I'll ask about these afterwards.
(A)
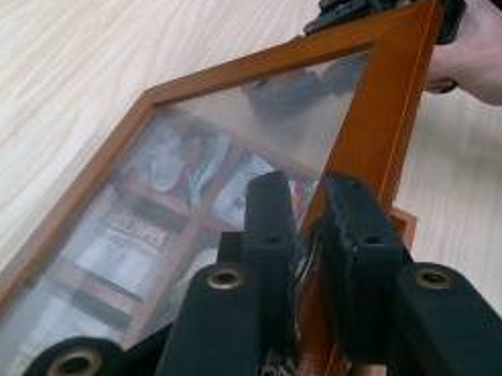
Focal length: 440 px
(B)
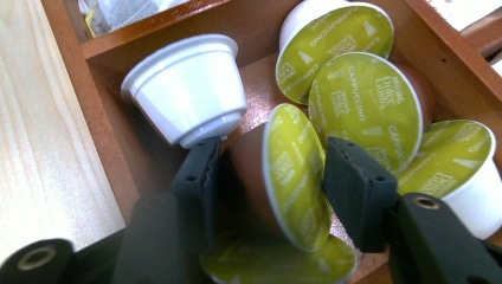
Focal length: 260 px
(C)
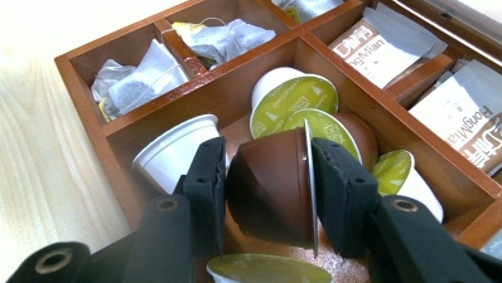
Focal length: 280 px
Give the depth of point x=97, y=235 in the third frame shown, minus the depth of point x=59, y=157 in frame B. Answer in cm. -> 2.4
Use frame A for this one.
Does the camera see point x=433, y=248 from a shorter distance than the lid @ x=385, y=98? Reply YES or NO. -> NO.
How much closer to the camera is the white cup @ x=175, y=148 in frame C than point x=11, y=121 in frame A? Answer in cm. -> 20.7
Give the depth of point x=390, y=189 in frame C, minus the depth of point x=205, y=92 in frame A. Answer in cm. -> -15.8
